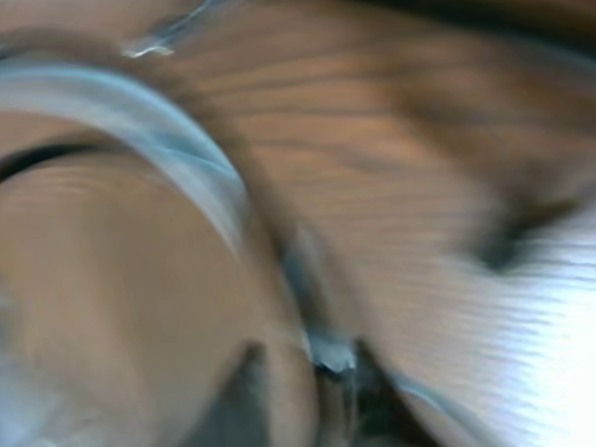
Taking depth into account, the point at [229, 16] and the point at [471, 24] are 115 millimetres apart.
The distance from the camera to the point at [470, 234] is 149 millimetres.
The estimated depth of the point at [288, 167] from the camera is 203 millimetres.
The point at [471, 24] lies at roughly 133 millimetres from the camera.
